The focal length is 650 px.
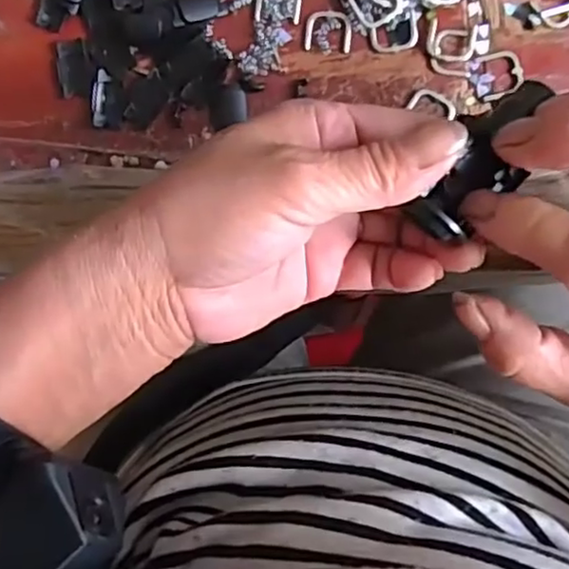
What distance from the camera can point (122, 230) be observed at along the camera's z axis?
183mm

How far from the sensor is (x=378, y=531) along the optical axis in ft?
0.805

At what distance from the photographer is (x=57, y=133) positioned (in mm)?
268

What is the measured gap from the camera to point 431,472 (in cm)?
28.0

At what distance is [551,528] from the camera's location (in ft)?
0.892

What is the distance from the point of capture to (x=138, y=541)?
27.0 centimetres

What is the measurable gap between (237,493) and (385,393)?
91 millimetres

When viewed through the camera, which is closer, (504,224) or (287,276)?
(504,224)

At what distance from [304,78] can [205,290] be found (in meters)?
0.120

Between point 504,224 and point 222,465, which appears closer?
point 504,224

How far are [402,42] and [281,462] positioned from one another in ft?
0.593

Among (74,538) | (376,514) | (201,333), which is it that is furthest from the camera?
(376,514)

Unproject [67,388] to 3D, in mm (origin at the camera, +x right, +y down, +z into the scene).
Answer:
(-67, 32, 196)

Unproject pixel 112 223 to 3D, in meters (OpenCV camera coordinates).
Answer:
(-0.051, -0.018, 0.185)

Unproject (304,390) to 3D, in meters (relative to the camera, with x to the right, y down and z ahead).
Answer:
(0.008, 0.052, 0.332)

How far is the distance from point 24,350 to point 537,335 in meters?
0.157

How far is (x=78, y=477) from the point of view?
0.605 feet

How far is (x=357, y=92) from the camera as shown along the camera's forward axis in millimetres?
273

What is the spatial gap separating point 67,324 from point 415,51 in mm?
181

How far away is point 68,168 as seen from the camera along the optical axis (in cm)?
26.6

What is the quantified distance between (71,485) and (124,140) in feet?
0.487

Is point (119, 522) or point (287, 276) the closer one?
point (119, 522)

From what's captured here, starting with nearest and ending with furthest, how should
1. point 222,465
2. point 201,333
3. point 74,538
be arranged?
point 74,538
point 201,333
point 222,465
